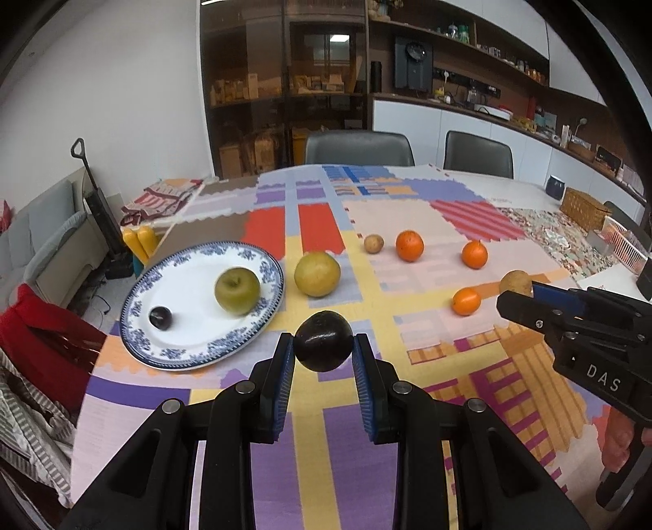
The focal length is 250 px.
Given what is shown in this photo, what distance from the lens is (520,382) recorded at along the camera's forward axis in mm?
177

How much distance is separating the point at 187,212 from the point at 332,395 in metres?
0.495

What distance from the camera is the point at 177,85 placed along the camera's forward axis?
3.290 feet

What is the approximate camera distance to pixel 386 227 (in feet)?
1.312

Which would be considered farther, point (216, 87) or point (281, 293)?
point (216, 87)

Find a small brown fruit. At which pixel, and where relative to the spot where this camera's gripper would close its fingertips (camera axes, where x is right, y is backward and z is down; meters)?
(373, 244), offset (0.067, -0.199, -0.079)

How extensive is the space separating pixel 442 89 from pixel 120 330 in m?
1.938

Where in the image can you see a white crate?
(624, 245)

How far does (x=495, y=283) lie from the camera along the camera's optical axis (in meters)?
0.288

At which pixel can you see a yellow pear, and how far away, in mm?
(317,273), 256 mm

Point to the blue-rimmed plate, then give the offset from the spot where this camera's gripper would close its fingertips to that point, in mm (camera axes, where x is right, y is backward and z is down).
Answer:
(261,318), offset (-60, -108, 6)

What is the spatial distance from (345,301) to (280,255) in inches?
4.84

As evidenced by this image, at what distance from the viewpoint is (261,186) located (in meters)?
0.576

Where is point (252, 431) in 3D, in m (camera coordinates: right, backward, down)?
(-0.022, -0.066, 0.049)

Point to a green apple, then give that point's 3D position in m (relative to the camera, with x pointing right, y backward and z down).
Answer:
(237, 290), at (-0.082, -0.230, 0.013)

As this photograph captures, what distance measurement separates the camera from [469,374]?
0.194 meters

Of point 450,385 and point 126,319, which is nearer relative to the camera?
point 450,385

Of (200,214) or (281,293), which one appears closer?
(281,293)

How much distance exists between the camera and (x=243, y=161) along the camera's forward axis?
1.244 metres

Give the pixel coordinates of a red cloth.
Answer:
[27, 353]

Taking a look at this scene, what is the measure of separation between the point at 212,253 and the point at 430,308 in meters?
0.299

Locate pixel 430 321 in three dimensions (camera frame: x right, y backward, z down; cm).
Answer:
(11.3, -24.7, 4.7)

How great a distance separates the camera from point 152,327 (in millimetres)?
235
